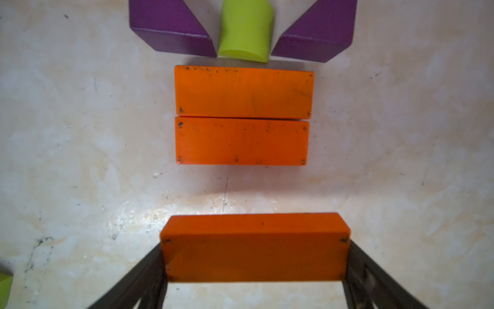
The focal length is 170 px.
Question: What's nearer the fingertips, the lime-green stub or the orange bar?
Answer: orange bar

